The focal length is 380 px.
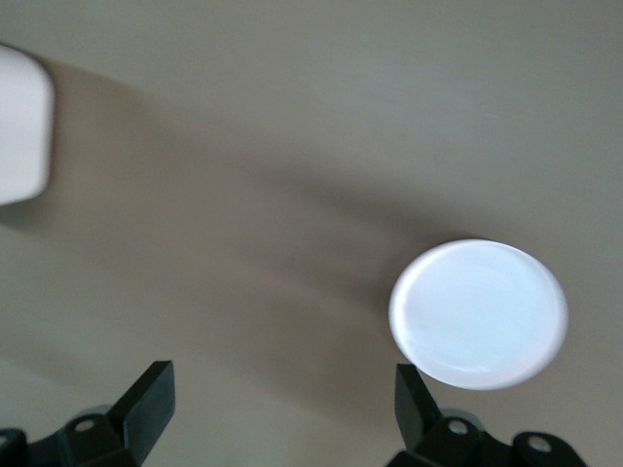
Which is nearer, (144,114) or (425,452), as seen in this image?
(425,452)

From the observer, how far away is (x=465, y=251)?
16.90 inches

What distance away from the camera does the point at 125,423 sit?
0.112 meters

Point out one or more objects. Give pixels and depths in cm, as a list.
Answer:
- plate (479, 313): 44.3 cm

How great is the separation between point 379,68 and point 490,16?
0.117 m

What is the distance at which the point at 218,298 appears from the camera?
511mm

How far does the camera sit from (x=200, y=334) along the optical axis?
1.741ft

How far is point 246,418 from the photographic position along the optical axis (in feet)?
1.801

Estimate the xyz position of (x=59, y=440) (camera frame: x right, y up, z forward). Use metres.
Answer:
(-0.068, -0.055, 0.099)

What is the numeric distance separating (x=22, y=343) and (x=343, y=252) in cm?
54.6

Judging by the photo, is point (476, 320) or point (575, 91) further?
point (476, 320)

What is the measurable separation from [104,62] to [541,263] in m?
0.572

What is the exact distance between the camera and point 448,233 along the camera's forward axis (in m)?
0.432

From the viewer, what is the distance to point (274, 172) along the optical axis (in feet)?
1.492

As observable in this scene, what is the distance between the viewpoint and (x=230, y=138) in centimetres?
45.6

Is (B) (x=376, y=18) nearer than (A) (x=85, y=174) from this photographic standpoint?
Yes

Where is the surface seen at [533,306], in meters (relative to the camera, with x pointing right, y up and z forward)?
(0.250, -0.082, 0.426)

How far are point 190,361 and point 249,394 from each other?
99 mm
